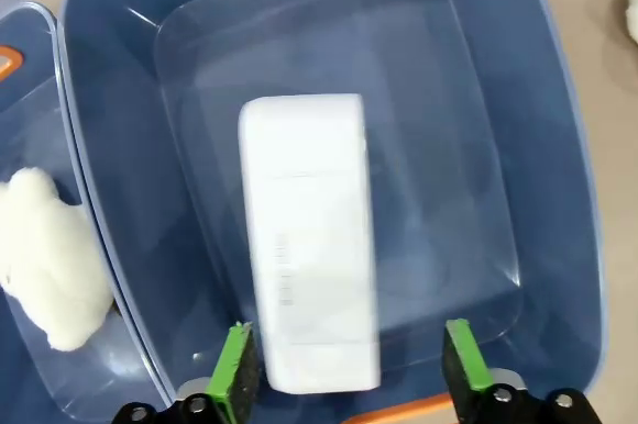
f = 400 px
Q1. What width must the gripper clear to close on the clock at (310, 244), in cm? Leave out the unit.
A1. 5.2

